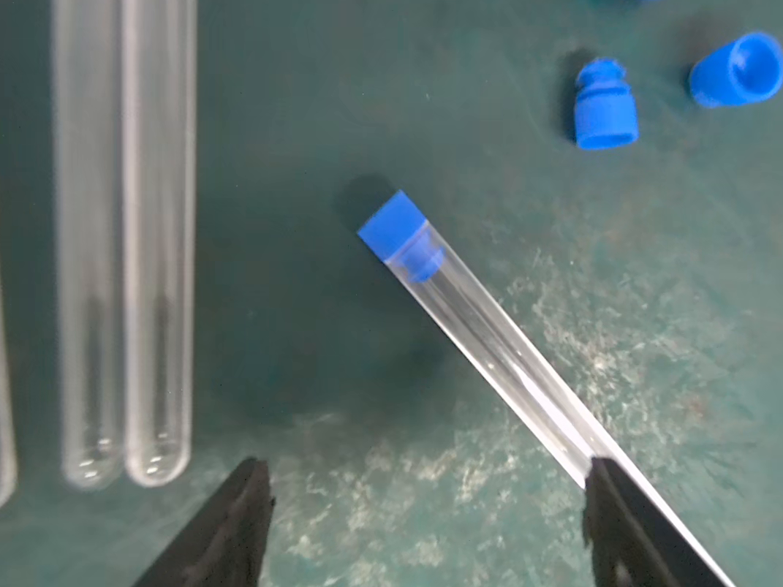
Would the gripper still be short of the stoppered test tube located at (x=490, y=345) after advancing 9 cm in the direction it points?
No
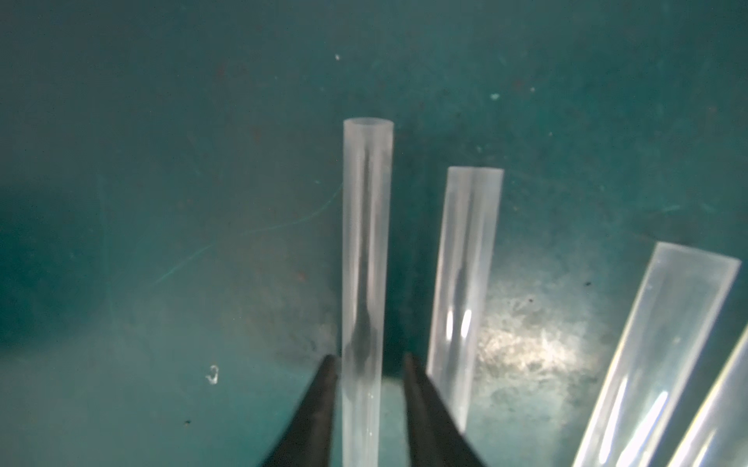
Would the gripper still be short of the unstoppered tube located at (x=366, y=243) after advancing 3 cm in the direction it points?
No
